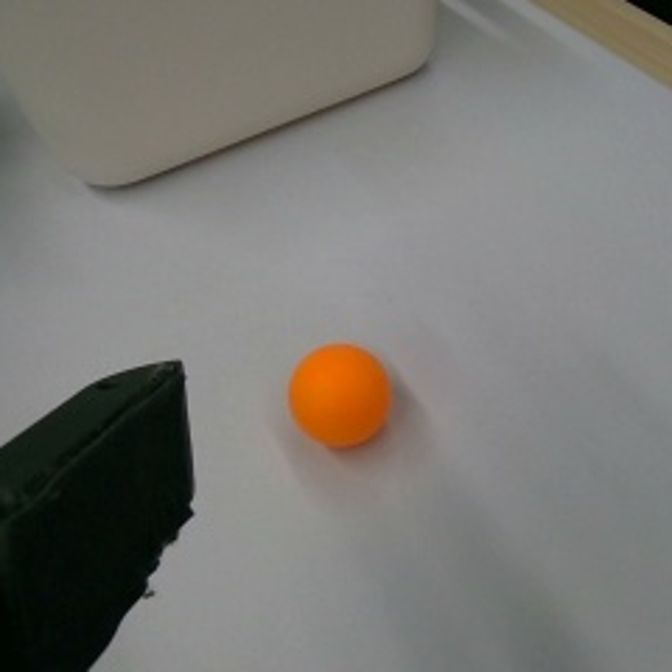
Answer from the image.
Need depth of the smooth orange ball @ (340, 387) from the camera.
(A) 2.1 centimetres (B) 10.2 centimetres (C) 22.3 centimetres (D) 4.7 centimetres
(C)
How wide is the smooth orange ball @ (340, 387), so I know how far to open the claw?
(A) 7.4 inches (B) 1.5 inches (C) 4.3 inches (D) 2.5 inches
(B)
